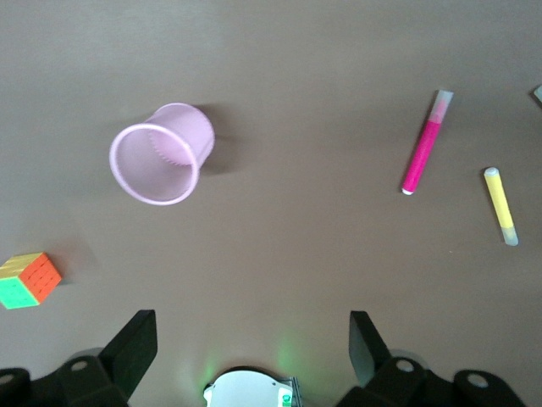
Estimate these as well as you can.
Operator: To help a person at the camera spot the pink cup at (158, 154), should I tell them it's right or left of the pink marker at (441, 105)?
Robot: Left
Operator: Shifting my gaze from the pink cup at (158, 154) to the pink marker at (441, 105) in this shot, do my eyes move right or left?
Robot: Right
